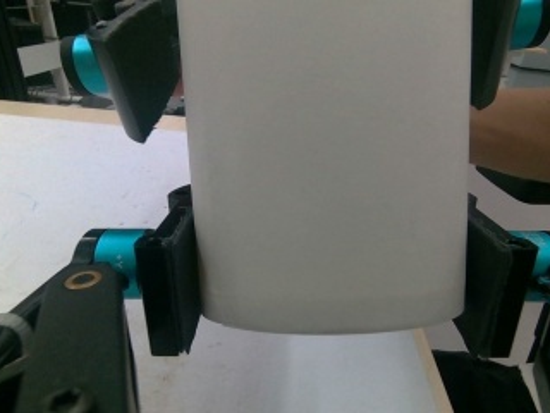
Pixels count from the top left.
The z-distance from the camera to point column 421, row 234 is 7 cm.
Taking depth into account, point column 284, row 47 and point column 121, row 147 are 43 cm apart.
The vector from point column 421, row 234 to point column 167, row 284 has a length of 5 cm.
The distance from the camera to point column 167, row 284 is 7 cm.
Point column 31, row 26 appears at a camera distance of 236 cm.
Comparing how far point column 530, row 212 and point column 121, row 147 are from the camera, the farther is point column 530, row 212.
